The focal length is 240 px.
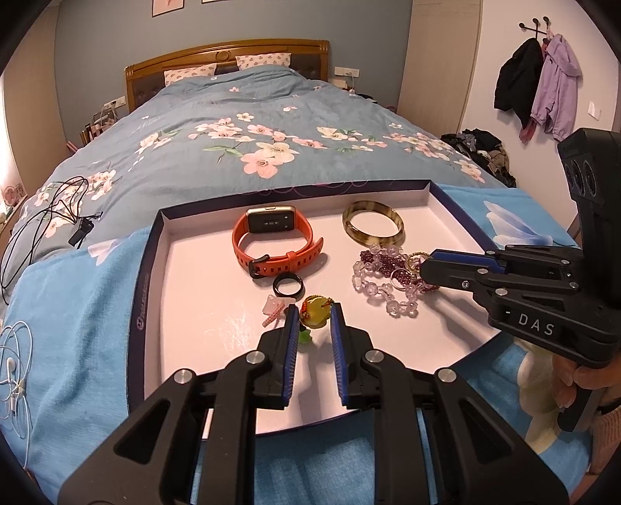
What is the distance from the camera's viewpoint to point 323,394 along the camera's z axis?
0.12 meters

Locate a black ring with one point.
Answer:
(288,286)

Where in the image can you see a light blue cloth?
(70,319)

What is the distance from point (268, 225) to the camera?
20.6cm

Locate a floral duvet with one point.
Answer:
(248, 128)

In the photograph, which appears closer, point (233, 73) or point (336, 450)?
point (336, 450)

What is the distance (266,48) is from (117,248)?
81.12 inches

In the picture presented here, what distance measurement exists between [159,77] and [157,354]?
2.19 metres

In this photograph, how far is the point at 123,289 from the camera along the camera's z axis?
154 millimetres

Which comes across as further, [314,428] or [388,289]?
[388,289]

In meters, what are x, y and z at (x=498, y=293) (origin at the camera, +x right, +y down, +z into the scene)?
(0.091, 0.021, 0.090)

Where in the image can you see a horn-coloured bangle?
(373,227)

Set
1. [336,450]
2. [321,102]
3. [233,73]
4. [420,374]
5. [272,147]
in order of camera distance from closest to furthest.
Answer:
[420,374] < [336,450] < [272,147] < [321,102] < [233,73]

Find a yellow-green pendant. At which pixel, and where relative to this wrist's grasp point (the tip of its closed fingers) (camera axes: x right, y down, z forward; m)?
(315,310), offset (0.002, -0.002, -0.003)

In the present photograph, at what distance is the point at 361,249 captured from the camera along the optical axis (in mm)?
208

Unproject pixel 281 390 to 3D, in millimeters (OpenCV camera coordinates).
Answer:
(-10, 46, 69)

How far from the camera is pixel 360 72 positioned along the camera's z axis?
71.98 inches

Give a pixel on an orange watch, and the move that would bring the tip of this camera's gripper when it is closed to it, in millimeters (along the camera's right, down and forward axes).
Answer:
[272, 243], offset (-35, -41, 75)

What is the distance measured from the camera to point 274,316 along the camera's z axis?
15.2 cm

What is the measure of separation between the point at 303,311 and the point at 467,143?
5.635 feet

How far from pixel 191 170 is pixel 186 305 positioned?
322mm

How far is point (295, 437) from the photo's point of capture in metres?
0.10

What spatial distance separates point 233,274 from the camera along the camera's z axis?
0.18 metres
